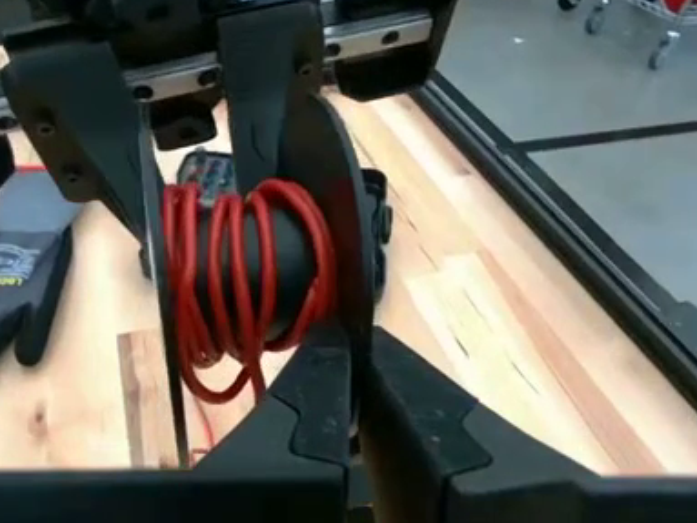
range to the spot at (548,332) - 448 mm.
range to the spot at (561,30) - 3064 mm.
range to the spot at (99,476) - 34 mm.
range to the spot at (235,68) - 153 mm.
